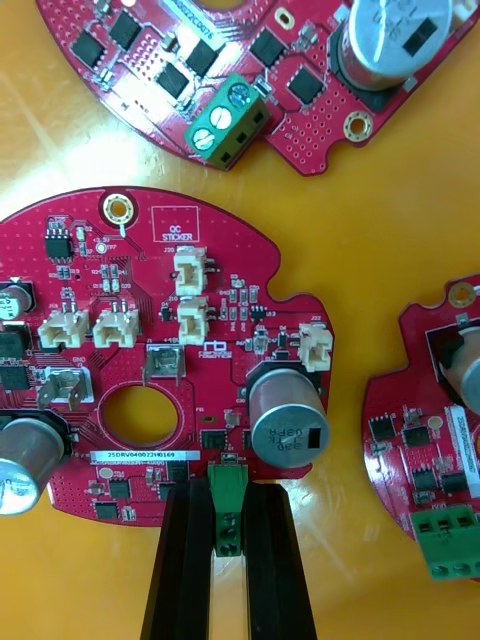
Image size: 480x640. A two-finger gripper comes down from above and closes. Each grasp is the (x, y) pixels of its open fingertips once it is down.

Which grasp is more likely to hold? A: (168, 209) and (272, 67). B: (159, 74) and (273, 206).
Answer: B

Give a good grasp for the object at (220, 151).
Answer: [[172, 73], [284, 183]]

